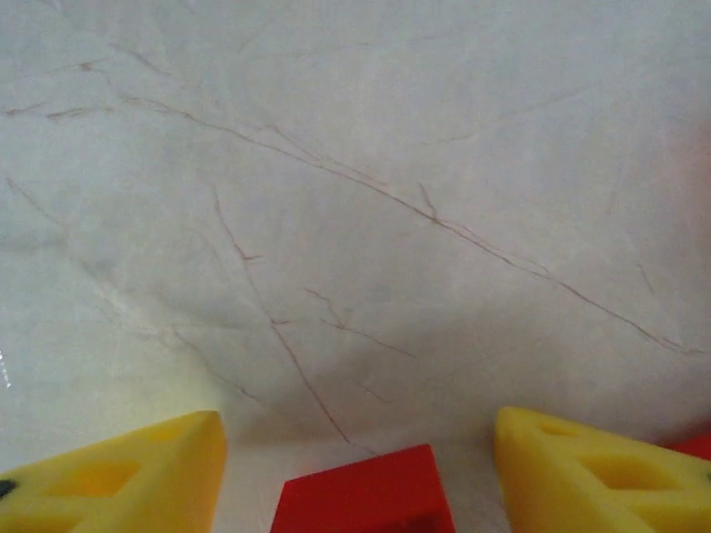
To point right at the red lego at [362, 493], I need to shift 0.1 centimeters right and 0.1 centimeters down.
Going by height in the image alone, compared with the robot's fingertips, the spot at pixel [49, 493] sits lower.
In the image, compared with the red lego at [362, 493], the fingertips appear higher.
